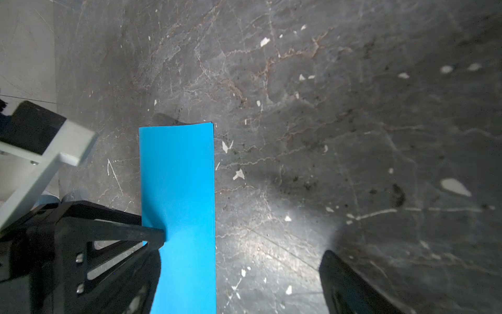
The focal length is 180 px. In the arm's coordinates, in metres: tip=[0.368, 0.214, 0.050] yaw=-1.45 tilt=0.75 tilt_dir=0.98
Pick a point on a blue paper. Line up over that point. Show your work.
Blue paper: at (176, 149)
Spot straight below the gripper: (268, 233)
Gap right in the picture ≈ -0.093 m
Gap up in the picture ≈ 0.058 m
Picture right, in the arm's axes = (cos(yaw), sin(yaw)) = (cos(-1.45), sin(-1.45)) = (0.121, -0.993)
Picture up, in the arm's axes = (-sin(yaw), cos(yaw)) = (0.993, 0.121)
Move = gap right × picture right + gap up × picture up = -0.093 × (0.121, -0.993) + 0.058 × (0.993, 0.121) = (0.046, 0.099) m
Target = tip + move = (0.368, 0.214) + (0.046, 0.099) = (0.414, 0.313) m
Distance to move = √(0.046² + 0.099²) = 0.109 m
Lined up before the move (within 0.02 m)? 0.109 ≥ 0.02, so no
